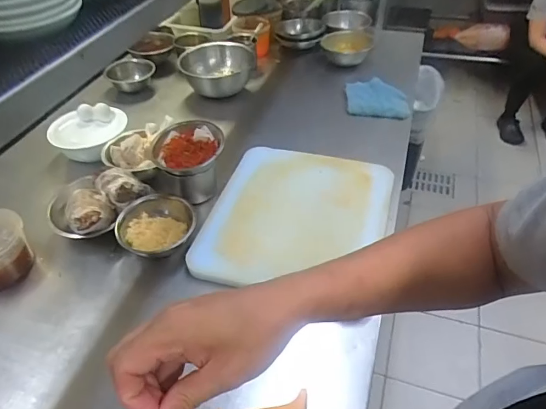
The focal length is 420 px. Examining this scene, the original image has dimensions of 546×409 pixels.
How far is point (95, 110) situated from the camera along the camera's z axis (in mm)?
1050

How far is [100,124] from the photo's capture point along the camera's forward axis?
41.32 inches

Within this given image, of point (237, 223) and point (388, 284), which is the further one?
point (237, 223)

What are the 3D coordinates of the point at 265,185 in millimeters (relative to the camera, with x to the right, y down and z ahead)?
(-16, -40, 889)

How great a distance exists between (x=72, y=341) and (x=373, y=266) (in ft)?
1.860

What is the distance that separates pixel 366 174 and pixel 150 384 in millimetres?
700

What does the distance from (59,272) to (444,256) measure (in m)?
0.696

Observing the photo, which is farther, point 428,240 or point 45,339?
point 45,339

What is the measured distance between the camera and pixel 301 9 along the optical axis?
1573 millimetres

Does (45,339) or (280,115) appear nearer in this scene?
(45,339)

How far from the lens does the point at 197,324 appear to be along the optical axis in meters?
0.279

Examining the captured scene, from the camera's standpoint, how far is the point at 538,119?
2.338m

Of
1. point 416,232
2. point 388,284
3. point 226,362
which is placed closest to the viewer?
point 226,362

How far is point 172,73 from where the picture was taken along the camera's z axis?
4.768 feet

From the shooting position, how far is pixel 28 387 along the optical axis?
0.633 meters

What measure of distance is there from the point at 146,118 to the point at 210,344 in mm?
1106

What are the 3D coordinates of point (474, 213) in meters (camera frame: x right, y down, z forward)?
(0.197, 0.009, 0.424)

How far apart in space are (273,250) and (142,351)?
59.8cm

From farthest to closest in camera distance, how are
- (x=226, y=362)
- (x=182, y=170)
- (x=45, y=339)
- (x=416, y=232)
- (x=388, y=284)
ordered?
1. (x=182, y=170)
2. (x=45, y=339)
3. (x=416, y=232)
4. (x=388, y=284)
5. (x=226, y=362)

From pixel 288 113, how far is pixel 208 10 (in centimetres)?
53.1

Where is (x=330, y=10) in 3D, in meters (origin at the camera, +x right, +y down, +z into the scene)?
(0.196, -0.670, 1.466)

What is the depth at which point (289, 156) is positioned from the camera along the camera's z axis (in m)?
0.952

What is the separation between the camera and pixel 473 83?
2.618 metres
